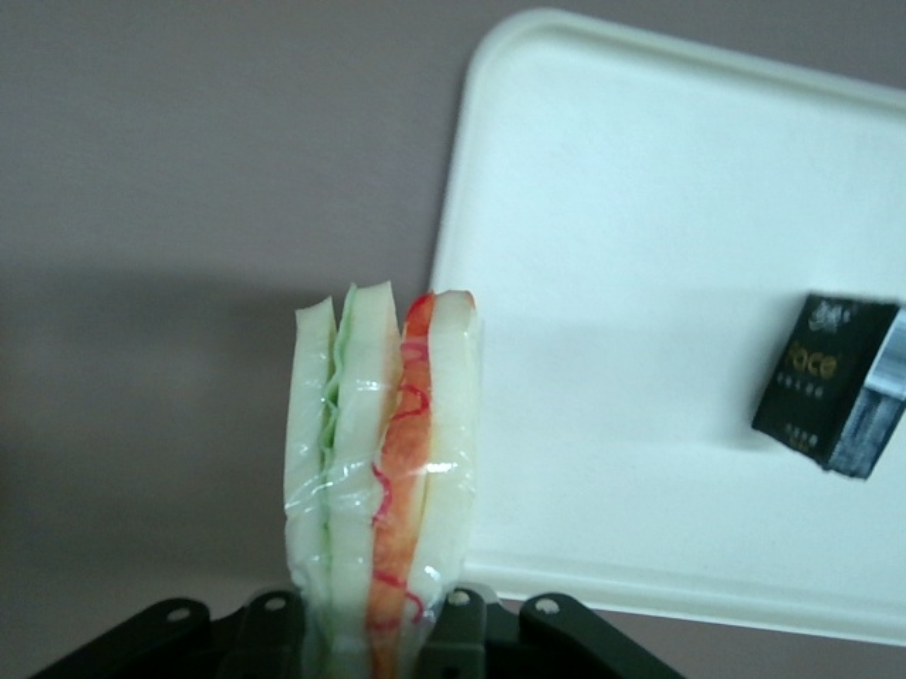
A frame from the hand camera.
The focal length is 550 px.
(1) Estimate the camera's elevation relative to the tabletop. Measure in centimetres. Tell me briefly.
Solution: The camera is at 25.6 cm.
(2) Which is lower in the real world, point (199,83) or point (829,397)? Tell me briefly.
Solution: It's point (199,83).
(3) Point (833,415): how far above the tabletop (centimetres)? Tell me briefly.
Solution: It's 4.5 cm up.
